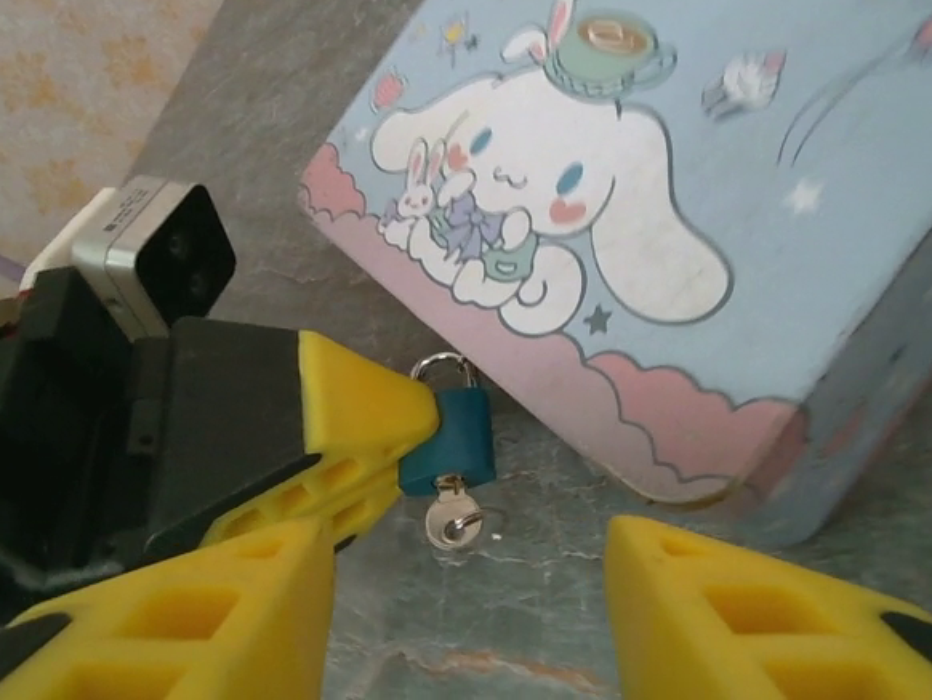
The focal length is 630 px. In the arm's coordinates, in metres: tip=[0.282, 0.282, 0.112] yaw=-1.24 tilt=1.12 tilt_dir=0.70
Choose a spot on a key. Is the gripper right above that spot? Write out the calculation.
Key: pixel (452, 516)
Where the gripper would land: (559, 568)
Error right in the picture ~ -0.048 m
Error up in the picture ~ 0.021 m
Picture right, in the arm's axes = (cos(yaw), sin(yaw)) = (cos(-1.24), sin(-1.24)) = (0.325, -0.946)
Picture up, in the arm's axes = (-sin(yaw), cos(yaw)) = (0.946, 0.325)
Move = error right * picture right + error up * picture up = -0.048 * (0.325, -0.946) + 0.021 * (0.946, 0.325) = (0.004, 0.052) m
Target = tip + move = (0.282, 0.282) + (0.004, 0.052) = (0.286, 0.334) m
Length of the move = sqrt(0.004**2 + 0.052**2) = 0.052 m
Lined up (within 0.02 m)? 0.052 >= 0.02, so no
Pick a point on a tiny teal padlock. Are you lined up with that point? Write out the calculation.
Tiny teal padlock: pixel (458, 450)
Where the gripper would land: (559, 568)
Error right in the picture ~ -0.037 m
Error up in the picture ~ 0.034 m
Picture right, in the arm's axes = (cos(yaw), sin(yaw)) = (cos(-1.24), sin(-1.24)) = (0.325, -0.946)
Picture up, in the arm's axes = (-sin(yaw), cos(yaw)) = (0.946, 0.325)
Move = error right * picture right + error up * picture up = -0.037 * (0.325, -0.946) + 0.034 * (0.946, 0.325) = (0.020, 0.046) m
Target = tip + move = (0.282, 0.282) + (0.020, 0.046) = (0.302, 0.328) m
Length of the move = sqrt(0.020**2 + 0.046**2) = 0.050 m
Lined up (within 0.02 m)? 0.050 >= 0.02, so no
